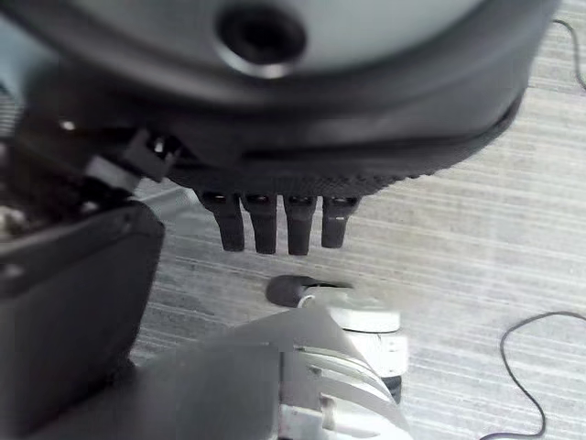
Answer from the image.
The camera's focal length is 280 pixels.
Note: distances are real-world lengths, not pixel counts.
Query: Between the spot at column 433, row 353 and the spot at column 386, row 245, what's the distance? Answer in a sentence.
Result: The Euclidean distance from the spot at column 433, row 353 to the spot at column 386, row 245 measures 24.5 centimetres.
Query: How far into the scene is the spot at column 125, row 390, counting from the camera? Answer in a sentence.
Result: The depth at the spot at column 125, row 390 is 7.0 centimetres.
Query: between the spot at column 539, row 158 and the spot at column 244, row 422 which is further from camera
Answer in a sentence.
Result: Comparing the spot at column 244, row 422 and the spot at column 539, row 158, the more distant object is the spot at column 539, row 158.
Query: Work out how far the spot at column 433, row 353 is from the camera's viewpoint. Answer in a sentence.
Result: Measured from the camera, the spot at column 433, row 353 is 58.0 centimetres away.
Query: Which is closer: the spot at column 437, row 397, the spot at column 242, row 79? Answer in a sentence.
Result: Of the spot at column 437, row 397 and the spot at column 242, row 79, the lower depth value goes to the spot at column 242, row 79.
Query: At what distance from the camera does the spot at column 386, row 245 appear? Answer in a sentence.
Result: From the lens, the spot at column 386, row 245 is about 58.7 centimetres away.
